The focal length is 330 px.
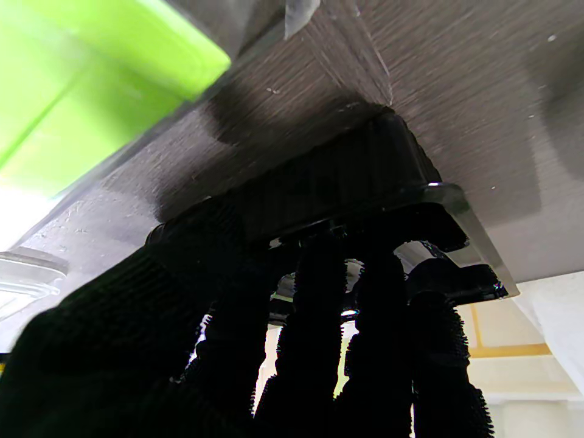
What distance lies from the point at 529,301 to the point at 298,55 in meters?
0.376

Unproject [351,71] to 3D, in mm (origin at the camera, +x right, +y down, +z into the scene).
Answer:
(15, -36, 84)

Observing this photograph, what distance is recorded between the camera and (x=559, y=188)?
15.5cm

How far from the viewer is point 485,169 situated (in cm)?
13.5

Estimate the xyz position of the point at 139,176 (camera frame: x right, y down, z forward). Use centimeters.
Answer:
(-5.7, -1.6, 12.3)

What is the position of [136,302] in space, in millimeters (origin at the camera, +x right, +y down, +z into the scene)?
(-31, 16, 64)

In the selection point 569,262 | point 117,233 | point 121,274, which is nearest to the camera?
point 121,274

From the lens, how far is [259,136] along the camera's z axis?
0.346 ft

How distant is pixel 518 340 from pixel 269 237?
0.344 m

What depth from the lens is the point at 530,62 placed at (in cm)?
8.6

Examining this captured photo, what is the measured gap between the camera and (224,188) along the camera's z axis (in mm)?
134

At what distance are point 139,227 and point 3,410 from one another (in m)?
0.127

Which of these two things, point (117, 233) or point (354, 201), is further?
point (117, 233)

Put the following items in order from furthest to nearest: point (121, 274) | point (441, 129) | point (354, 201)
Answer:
point (441, 129)
point (354, 201)
point (121, 274)

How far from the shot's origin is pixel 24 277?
20.5cm

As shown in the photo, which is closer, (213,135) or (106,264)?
(213,135)

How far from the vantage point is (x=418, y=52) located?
0.081m

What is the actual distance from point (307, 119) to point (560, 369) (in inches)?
14.06

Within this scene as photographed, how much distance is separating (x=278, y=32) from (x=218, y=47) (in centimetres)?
1.4

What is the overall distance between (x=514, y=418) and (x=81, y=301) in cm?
39.3

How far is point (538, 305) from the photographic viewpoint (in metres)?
0.334

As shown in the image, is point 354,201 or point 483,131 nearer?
point 354,201

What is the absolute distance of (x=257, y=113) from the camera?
9.6cm
